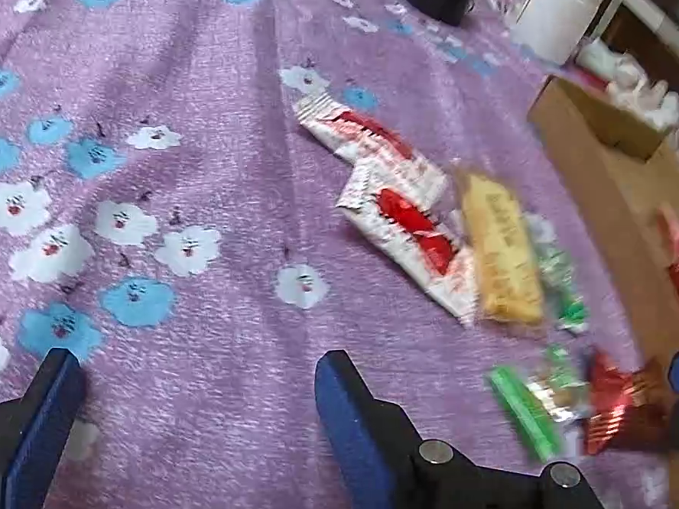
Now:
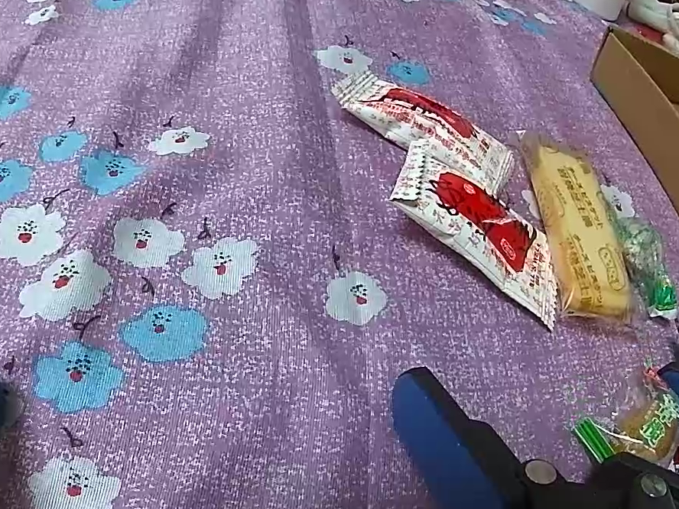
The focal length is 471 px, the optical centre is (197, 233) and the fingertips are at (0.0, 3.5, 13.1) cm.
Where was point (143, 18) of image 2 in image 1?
[124, 20]
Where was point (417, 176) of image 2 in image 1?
[362, 188]
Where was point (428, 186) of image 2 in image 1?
[370, 198]
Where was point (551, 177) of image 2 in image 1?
[479, 201]
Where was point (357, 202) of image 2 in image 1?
[307, 205]
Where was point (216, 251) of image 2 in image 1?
[185, 236]
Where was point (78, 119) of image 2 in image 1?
[64, 107]
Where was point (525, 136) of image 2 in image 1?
[459, 163]
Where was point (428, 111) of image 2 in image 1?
[375, 133]
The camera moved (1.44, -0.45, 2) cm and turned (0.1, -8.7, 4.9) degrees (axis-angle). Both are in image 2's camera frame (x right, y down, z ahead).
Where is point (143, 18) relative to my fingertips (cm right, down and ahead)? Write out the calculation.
Same point in image 1: (124, 20)
Lens distortion: too large to triangulate
Estimated depth ~ 21.6 cm
Right of the camera ~ -2.7 cm
Down from the camera ~ -10.7 cm
From the fingertips = (right, down, depth) - fingertips = (-2.7, -10.7, 21.6) - (0.0, 3.5, 13.1) = (-2.7, -14.2, 8.5) cm
Is that point where the fingertips would close? no
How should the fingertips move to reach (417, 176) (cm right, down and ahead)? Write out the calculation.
Same point in image 1: (362, 188)
Lens distortion: too large to triangulate
Estimated depth ~ 13.6 cm
Right of the camera ~ 7.0 cm
Down from the camera ~ -1.8 cm
From the fingertips = (right, down, depth) - fingertips = (7.0, -1.8, 13.6) - (0.0, 3.5, 13.1) = (7.0, -5.3, 0.5) cm
Is that point where the fingertips would close? no
